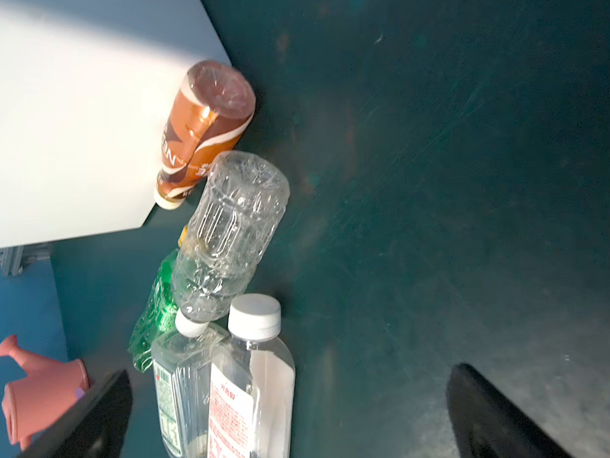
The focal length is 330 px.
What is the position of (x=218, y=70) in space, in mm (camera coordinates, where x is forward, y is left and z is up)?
(243, 67, 115)

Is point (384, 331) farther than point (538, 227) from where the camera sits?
Yes

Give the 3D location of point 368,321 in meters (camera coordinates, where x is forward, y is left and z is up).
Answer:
(0.225, -0.040, -0.054)

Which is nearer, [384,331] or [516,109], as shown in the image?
[516,109]

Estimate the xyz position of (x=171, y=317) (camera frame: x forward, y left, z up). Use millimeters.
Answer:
(317, 129, -77)

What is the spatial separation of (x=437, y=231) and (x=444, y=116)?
0.192ft

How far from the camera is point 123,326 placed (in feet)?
1.674

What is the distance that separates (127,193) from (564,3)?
371mm

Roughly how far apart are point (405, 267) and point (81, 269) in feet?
2.195

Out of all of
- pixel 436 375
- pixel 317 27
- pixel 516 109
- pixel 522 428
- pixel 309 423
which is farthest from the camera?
pixel 309 423

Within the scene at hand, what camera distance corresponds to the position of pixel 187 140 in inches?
9.71

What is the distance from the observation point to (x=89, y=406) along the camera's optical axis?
7.9 centimetres

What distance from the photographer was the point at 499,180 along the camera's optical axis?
169 millimetres

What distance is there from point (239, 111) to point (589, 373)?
0.771 feet

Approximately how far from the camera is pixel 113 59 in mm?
213

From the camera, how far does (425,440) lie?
21.0cm

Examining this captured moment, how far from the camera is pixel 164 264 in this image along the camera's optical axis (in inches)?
13.36

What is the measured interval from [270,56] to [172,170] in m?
0.122

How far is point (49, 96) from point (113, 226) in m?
0.205

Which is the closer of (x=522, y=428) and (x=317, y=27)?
(x=522, y=428)

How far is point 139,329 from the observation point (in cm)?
35.7

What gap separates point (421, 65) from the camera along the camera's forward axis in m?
0.186

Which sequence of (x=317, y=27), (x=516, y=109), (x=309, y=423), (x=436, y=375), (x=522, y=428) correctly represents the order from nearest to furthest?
(x=522, y=428) < (x=516, y=109) < (x=436, y=375) < (x=317, y=27) < (x=309, y=423)
